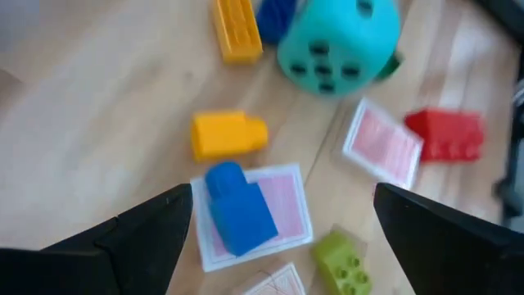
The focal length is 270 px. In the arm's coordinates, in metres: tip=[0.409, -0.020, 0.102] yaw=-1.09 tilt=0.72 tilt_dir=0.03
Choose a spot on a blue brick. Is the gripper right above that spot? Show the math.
Blue brick: pixel (244, 224)
Where the gripper would land: (244, 207)
Offset right in the image: about 0.001 m
Offset up in the image: about -0.011 m
Image right, in the arm's axes = (cos(yaw), sin(yaw)) = (cos(-1.09), sin(-1.09)) = (0.462, -0.887)
Image up, in the arm's axes = (-sin(yaw), cos(yaw)) = (0.887, 0.462)
Move = offset right * image right + offset up * image up = 0.001 * (0.462, -0.887) + (-0.011) * (0.887, 0.462) = (-0.009, -0.006) m
New position = tip + move = (0.409, -0.020) + (-0.009, -0.006) = (0.400, -0.026) m
Length of the move = sqrt((-0.009)^2 + (-0.006)^2) = 0.011 m
Lined up (within 0.02 m)? 0.011 < 0.02, so yes
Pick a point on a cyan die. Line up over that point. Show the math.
Cyan die: pixel (337, 45)
Where the gripper would land: (244, 207)
Offset right in the image: about 0.065 m
Offset up in the image: about 0.120 m
Image right, in the arm's axes = (cos(yaw), sin(yaw)) = (cos(-1.09), sin(-1.09)) = (0.462, -0.887)
Image up, in the arm's axes = (-sin(yaw), cos(yaw)) = (0.887, 0.462)
Move = offset right * image right + offset up * image up = 0.065 * (0.462, -0.887) + 0.120 * (0.887, 0.462) = (0.136, -0.002) m
New position = tip + move = (0.409, -0.020) + (0.136, -0.002) = (0.545, -0.022) m
Length of the move = sqrt(0.136^2 + (-0.002)^2) = 0.136 m
Already lined up (within 0.02 m)? 0.136 >= 0.02, so no
